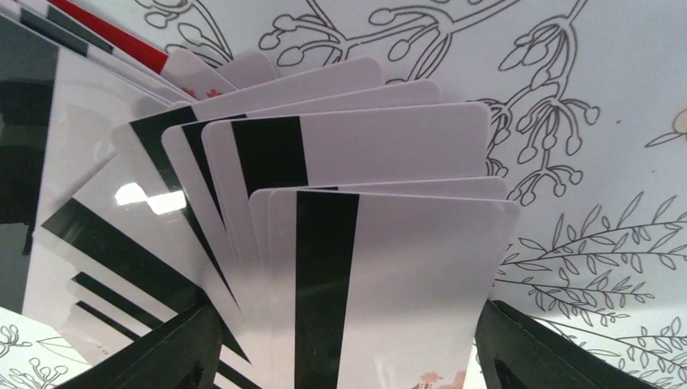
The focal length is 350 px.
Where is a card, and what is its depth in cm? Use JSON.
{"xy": [385, 259], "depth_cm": 7.8}
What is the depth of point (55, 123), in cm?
7.5
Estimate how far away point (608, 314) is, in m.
0.093
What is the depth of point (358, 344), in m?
0.091
